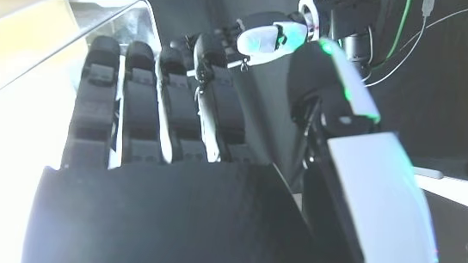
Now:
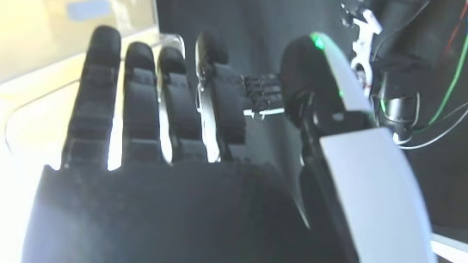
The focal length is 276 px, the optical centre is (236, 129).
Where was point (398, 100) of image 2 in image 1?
[351, 39]
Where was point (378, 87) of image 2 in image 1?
[326, 27]
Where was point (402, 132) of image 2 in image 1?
[358, 70]
